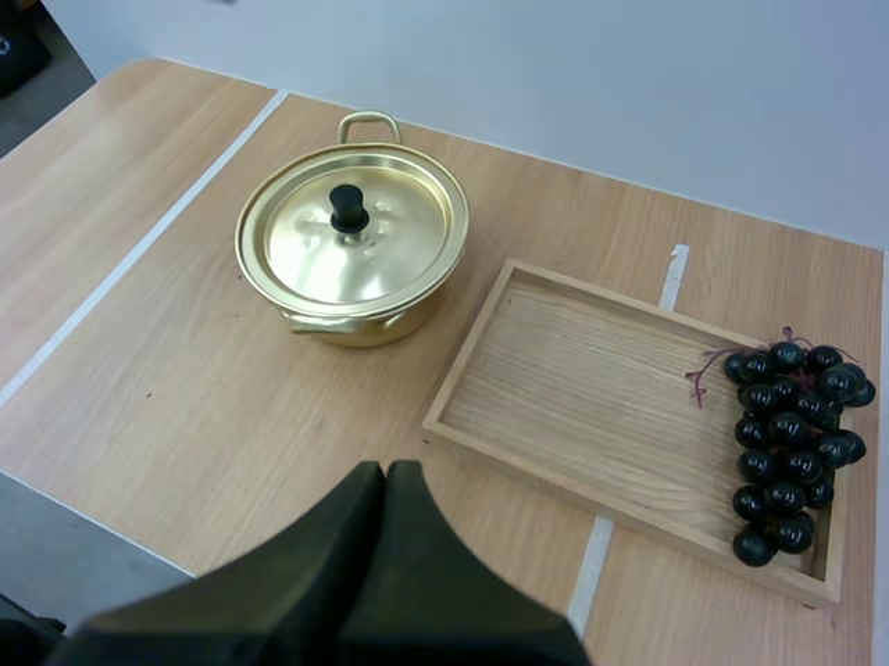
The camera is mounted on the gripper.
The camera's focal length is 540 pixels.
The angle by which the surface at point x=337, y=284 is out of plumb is 85°.
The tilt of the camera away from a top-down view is 32°.
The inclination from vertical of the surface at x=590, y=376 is 89°.
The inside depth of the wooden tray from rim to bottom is 0.6in.
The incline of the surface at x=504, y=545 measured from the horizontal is 0°.
